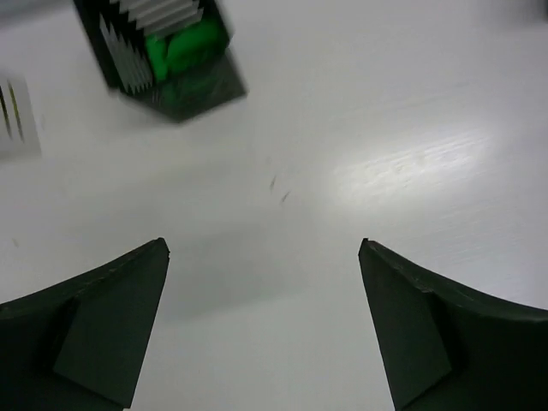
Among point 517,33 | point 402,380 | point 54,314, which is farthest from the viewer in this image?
point 517,33

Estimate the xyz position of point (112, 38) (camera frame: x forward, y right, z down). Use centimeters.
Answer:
(23.0, -11.4, -11.6)

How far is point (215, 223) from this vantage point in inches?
12.61

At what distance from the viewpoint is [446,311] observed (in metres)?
0.074

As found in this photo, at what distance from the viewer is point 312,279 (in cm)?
31.8

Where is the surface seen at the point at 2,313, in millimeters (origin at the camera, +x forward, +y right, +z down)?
(71, -58, 23)

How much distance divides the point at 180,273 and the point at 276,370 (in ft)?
0.436

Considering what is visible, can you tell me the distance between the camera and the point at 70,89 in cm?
32.1

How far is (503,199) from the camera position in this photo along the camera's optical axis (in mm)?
306

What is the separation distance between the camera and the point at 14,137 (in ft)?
0.964

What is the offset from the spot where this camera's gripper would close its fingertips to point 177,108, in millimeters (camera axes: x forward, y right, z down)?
(119, -73, -97)

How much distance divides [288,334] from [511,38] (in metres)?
0.340

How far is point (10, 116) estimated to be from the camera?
0.295m

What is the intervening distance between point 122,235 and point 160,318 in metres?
0.089

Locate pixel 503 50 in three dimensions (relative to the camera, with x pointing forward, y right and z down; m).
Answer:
(0.299, 0.204, -0.140)

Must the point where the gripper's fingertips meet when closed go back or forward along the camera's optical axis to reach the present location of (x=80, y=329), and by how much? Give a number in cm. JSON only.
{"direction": "back", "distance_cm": 6.5}

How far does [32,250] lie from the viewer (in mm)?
331

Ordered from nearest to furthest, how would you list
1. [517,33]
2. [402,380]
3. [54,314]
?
[54,314] < [402,380] < [517,33]

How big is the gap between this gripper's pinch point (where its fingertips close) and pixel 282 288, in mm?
182

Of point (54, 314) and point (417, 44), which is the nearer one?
point (54, 314)

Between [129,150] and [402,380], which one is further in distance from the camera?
[129,150]

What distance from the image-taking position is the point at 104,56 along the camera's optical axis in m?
0.213

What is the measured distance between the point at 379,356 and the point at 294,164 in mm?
200

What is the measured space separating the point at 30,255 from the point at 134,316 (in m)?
0.292

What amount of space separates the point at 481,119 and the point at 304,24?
18.4 centimetres

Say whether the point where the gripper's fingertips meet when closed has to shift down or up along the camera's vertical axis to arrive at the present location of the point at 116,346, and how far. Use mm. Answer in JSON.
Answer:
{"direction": "down", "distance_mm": 25}

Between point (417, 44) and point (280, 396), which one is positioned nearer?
point (417, 44)
